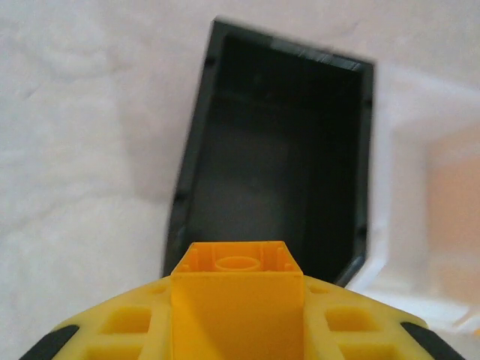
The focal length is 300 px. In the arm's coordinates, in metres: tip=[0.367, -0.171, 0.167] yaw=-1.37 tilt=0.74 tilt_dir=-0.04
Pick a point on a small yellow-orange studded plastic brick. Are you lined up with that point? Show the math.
Small yellow-orange studded plastic brick: at (238, 292)
Where the gripper would land if it went straight down: (238, 292)
Offset right in the picture ≈ -0.005 m
Offset up in the picture ≈ 0.003 m
Picture right, in the arm's axes = (cos(yaw), sin(yaw)) = (cos(-1.37), sin(-1.37)) = (0.199, -0.980)
Picture up, in the arm's axes = (-sin(yaw), cos(yaw)) = (0.980, 0.199)
Move = offset right × picture right + offset up × picture up = -0.005 × (0.199, -0.980) + 0.003 × (0.980, 0.199) = (0.002, 0.005) m
Goal = tip + move = (0.367, -0.171) + (0.002, 0.005) = (0.369, -0.166) m
Distance to move = √(0.002² + 0.005²) = 0.005 m
Lined up (within 0.02 m)? 0.005 < 0.02, so yes
